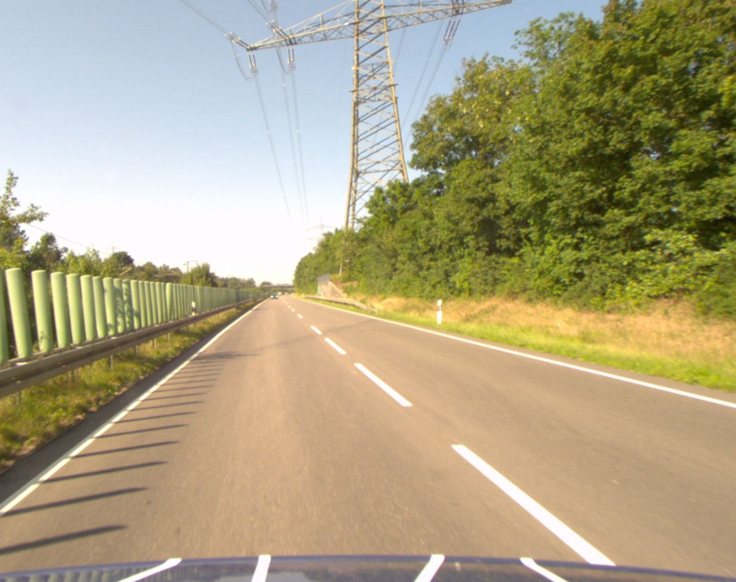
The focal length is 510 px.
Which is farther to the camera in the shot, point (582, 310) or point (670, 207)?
point (582, 310)

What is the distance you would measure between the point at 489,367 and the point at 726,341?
4920 millimetres

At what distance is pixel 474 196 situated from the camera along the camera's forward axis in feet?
74.7

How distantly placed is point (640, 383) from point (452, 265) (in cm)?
2039

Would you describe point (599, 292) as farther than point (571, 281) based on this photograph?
No

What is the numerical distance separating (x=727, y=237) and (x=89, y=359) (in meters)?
15.7

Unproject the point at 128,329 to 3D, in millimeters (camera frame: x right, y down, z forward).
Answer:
(-5726, 908, 11184)

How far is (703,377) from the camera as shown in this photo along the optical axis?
10088mm

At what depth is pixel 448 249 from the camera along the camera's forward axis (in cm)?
2988

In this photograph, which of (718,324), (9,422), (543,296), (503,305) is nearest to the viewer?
(9,422)

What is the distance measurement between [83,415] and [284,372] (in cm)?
468

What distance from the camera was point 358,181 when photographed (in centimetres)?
7763

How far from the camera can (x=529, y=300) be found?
21491 mm

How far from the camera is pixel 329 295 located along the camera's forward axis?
64.4 m

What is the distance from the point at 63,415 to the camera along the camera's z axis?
618 cm

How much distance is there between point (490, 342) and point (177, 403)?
1025cm

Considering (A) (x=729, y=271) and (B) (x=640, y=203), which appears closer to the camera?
(A) (x=729, y=271)

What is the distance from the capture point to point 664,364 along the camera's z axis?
11544 millimetres

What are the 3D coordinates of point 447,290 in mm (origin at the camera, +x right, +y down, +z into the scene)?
(4204, 1, 31575)

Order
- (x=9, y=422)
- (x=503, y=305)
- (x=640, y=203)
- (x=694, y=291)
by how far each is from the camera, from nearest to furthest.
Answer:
1. (x=9, y=422)
2. (x=694, y=291)
3. (x=640, y=203)
4. (x=503, y=305)

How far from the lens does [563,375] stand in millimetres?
10368

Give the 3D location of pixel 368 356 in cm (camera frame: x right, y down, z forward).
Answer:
(-14, 166, 1315)

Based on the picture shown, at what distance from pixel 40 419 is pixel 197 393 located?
2741 mm
